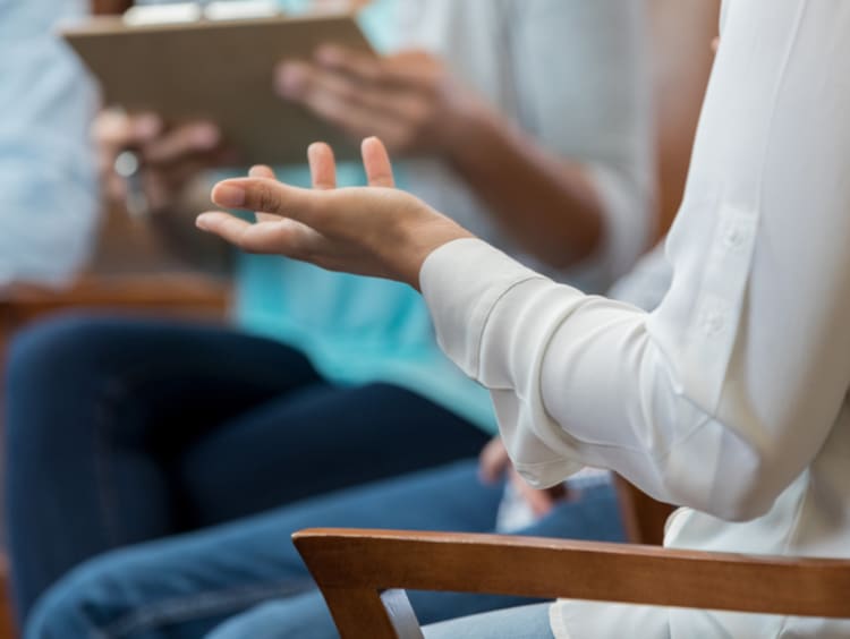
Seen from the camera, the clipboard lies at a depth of 1.69 m.
